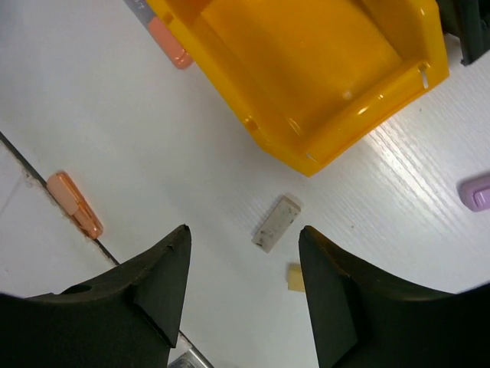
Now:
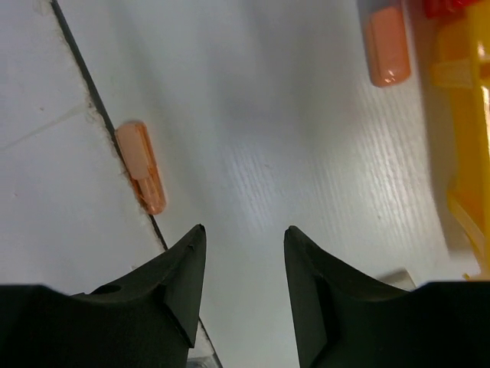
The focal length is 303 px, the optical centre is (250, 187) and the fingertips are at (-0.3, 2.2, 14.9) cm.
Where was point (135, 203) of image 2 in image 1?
[81, 235]
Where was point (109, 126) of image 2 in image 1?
[44, 184]
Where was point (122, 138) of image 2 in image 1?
[52, 187]
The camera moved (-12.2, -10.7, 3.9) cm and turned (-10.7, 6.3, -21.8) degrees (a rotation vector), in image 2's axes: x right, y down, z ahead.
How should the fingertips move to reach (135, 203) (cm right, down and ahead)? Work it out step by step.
Match in image 1: (81, 235)
Lens distortion: small
Corrected for the turn = (81, 235) rotated by (10.7, -6.3, 21.8) degrees = (38, 103)
Disparity in y = 103 - 203 = -100 px
Pixels from centre = 103 - 187 = -84 px
Depth = (focal length * move down - pixels from centre * move ahead) / disparity = (303 * (-10.7) - (-84) * 3.9) / (-100) = (-3242.1 - (-327.6)) / (-100) = -2914.5 / (-100) = 29.1 cm
Right of the camera = (x - centre x) * depth / focal length = (135 - 250) * 29.1 / 303 = -11.0 cm
Down from the camera = (y - centre y) * depth / focal length = (203 - 187) * 29.1 / 303 = 1.5 cm
Offset = (right, down, depth) - fingertips = (-11.0, 1.5, 29.1) - (-0.3, 2.2, 14.9) = (-10.7, -0.7, 14.2) cm
Between the fingers? no
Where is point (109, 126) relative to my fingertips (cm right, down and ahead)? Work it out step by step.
Match in image 1: (44, 184)
Lens distortion: small
Corrected for the turn = (44, 184) rotated by (10.7, -6.3, 21.8) degrees = (10, 31)
Disparity in x = 10 - 109 = -99 px
Pixels from centre = 10 - 250 = -240 px
Depth = (focal length * move right - pixels from centre * move ahead) / disparity = (303 * (-12.2) - (-240) * 3.9) / (-99) = (-3696.6 - (-936)) / (-99) = -2760.6 / (-99) = 27.9 cm
Right of the camera = (x - centre x) * depth / focal length = (109 - 250) * 27.9 / 303 = -13.0 cm
Down from the camera = (y - centre y) * depth / focal length = (126 - 187) * 27.9 / 303 = -5.6 cm
Offset = (right, down, depth) - fingertips = (-13.0, -5.6, 27.9) - (-0.3, 2.2, 14.9) = (-12.7, -7.8, 13.0) cm
Between the fingers? no
